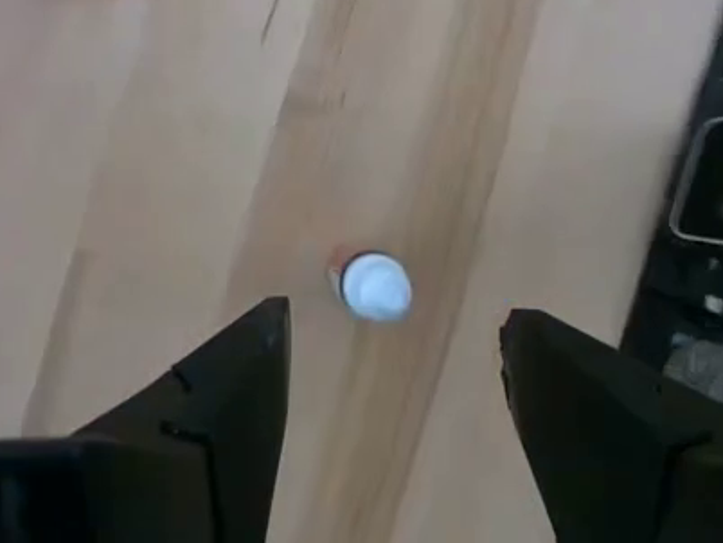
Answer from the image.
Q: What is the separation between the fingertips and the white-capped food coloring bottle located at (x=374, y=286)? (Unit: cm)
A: Approximately 5.4 cm.
